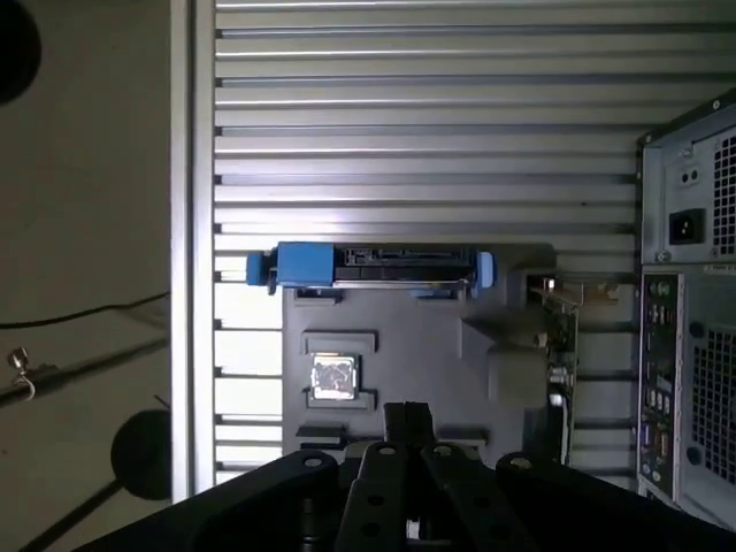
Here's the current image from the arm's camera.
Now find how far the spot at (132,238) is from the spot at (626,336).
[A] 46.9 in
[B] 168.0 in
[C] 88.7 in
A
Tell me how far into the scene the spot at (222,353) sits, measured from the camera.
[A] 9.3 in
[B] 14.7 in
B
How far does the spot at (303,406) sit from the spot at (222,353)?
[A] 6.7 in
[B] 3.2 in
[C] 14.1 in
B
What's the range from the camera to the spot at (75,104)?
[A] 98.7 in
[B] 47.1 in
B
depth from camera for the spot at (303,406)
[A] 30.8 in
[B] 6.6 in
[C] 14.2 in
C
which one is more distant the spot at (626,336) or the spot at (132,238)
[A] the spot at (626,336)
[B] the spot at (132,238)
B
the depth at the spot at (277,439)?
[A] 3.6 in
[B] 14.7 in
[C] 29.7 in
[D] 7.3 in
B
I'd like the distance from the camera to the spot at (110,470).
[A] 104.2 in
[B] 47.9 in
B
